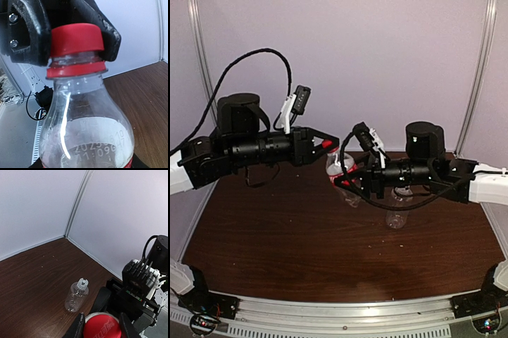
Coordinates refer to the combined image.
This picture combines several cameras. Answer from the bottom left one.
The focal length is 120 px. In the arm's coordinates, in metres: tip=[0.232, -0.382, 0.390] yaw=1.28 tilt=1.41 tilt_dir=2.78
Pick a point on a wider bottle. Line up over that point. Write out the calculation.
Wider bottle: at (77, 297)
Where the gripper would land: (102, 318)
Offset right in the image ≈ 0.010 m, ignoring height (the point only appears left of the landing spot because of the viewpoint)
Offset up in the image ≈ 0.195 m
Image right, in the arm's axes = (cos(yaw), sin(yaw)) = (cos(1.28), sin(1.28)) = (0.287, 0.958)
Image up, in the arm's axes = (-sin(yaw), cos(yaw)) = (-0.958, 0.287)
Move = offset right * image right + offset up * image up = 0.010 * (0.287, 0.958) + 0.195 * (-0.958, 0.287) = (-0.184, 0.066) m
New position = tip + move = (0.232, -0.382) + (-0.184, 0.066) = (0.048, -0.316) m
Length of the move = sqrt((-0.184)^2 + 0.066^2) = 0.195 m
Already lined up (within 0.02 m)? 0.195 >= 0.02, so no
